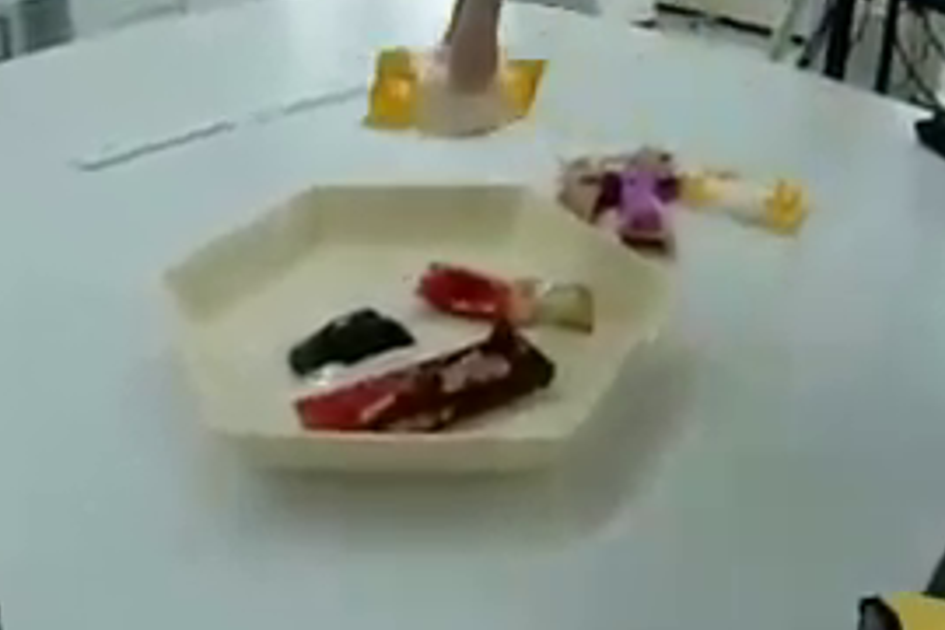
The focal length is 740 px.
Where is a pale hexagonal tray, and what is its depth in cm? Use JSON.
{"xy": [337, 250], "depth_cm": 39.1}
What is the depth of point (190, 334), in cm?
30.6
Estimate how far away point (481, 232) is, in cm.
39.4
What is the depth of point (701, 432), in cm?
27.4
